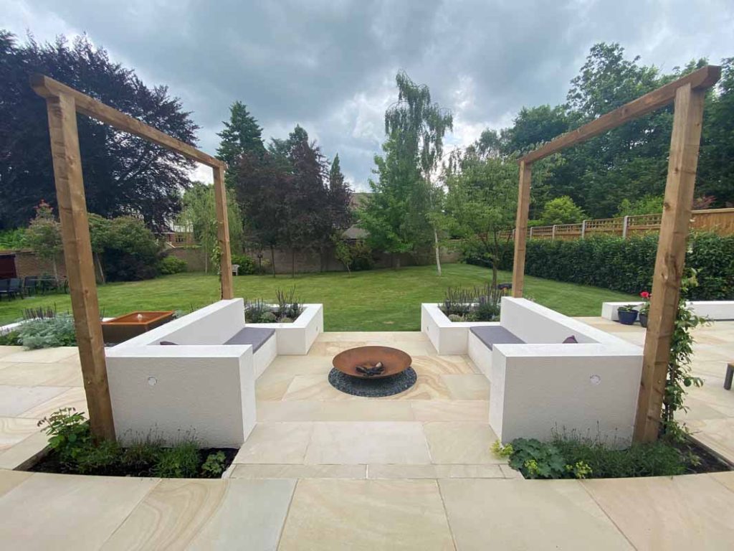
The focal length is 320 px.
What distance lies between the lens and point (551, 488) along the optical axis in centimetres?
209

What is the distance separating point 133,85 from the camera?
15.8m

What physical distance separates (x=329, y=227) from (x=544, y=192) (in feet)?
47.5

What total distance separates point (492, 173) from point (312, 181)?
859 cm

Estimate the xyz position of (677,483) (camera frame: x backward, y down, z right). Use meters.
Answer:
(-2.13, 1.40, 2.09)

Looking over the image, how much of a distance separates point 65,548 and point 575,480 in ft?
10.1

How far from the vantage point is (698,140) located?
2.02 metres

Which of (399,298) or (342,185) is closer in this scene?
(399,298)

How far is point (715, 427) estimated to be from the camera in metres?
2.80

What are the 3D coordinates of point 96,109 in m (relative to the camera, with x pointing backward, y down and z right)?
(-2.36, -1.24, -2.03)

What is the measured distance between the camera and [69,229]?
224cm

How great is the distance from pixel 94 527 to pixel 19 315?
32.0ft

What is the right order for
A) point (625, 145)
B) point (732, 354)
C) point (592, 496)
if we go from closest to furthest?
point (592, 496)
point (732, 354)
point (625, 145)

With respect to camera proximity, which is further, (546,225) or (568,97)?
(568,97)

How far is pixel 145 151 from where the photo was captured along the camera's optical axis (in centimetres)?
1683

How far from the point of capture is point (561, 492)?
80.7 inches

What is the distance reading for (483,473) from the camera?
88.8 inches

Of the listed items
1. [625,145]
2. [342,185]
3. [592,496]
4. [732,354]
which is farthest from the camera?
[625,145]

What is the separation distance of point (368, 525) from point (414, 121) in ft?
46.3

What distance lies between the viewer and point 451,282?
12.7 meters

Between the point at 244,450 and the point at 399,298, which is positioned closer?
the point at 244,450

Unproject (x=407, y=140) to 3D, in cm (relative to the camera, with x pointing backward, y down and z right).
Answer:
(-1346, -574, 173)

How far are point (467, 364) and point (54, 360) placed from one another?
19.6ft
